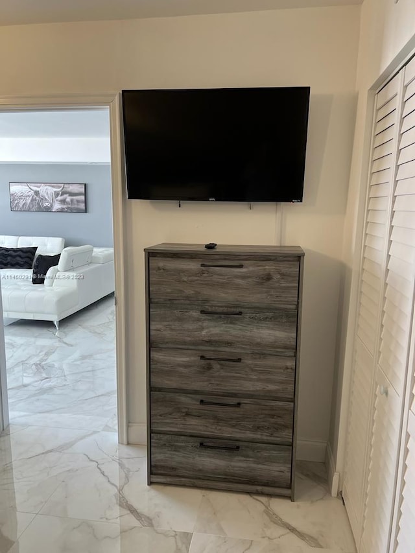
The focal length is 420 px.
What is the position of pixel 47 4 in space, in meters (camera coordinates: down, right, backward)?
(-1.36, -0.80, -2.08)

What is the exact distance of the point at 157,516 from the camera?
6.60 feet

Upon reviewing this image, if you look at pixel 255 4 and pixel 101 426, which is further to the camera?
pixel 101 426

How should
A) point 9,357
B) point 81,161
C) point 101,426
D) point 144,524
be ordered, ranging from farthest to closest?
point 81,161
point 9,357
point 101,426
point 144,524

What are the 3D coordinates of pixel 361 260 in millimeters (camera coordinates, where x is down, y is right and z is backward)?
(-75, 714, -1930)

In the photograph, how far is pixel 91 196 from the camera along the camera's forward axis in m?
7.57

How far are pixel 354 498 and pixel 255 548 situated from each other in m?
0.50

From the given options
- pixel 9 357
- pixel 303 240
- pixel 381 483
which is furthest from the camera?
pixel 9 357

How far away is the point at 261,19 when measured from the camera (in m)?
2.15

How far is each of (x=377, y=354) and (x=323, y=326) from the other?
2.48 feet

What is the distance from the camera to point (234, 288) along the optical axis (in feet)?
6.67

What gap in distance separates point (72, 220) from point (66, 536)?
6.46 meters

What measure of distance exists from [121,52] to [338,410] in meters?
2.27

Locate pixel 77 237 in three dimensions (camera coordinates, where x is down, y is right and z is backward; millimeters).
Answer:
(-720, -2405, -7699)

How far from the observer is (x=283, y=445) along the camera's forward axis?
6.91ft

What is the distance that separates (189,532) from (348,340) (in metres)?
1.17

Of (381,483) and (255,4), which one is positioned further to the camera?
(255,4)

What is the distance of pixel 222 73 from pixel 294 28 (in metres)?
0.42

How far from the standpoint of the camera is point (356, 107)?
2.12 m

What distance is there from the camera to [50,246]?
7355 millimetres

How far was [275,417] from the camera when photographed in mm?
2088

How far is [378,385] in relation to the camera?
158cm

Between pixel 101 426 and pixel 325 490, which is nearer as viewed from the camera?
pixel 325 490
